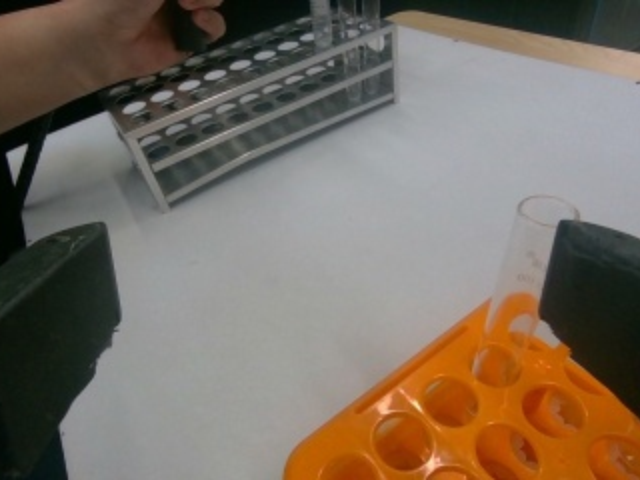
more remote of point [79, 315] and point [423, 165]: point [423, 165]
viewer distance to point [23, 183]: 382 mm
depth at point [447, 363]: 162 mm
point [95, 207] observed depth: 366 mm
camera-to-point [569, 409] distance: 147 mm
point [429, 329] depth from viewpoint: 231 mm
